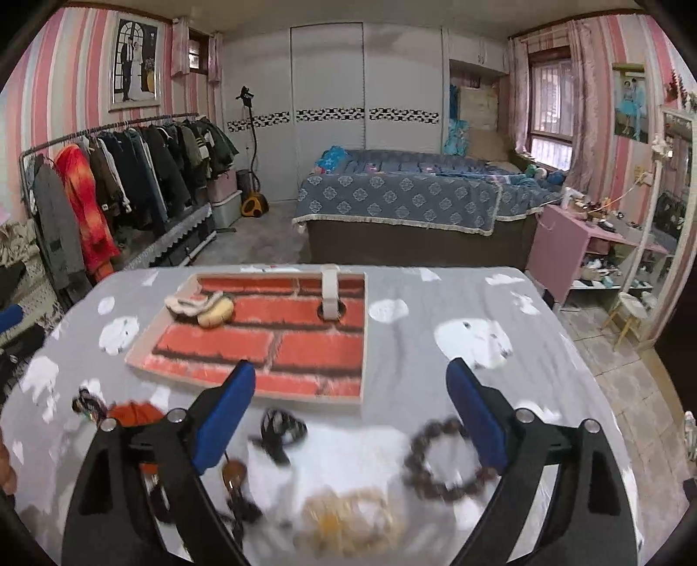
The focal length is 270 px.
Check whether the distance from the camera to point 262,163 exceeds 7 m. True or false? false
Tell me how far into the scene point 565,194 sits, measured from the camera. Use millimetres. Seen from the camera, point 565,194 lies at a depth of 1358 mm.
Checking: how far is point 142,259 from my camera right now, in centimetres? In this image, the depth of point 142,259 is roughly 146.7 cm.
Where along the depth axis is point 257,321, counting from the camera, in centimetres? From where the picture was taken, point 257,321 is about 38.7 cm away.
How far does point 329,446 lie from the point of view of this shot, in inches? The estimated depth of point 329,446 from the camera is 9.0 in.
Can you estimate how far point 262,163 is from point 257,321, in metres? Straight-line distance, point 257,321 to point 262,163: 3.454 m.
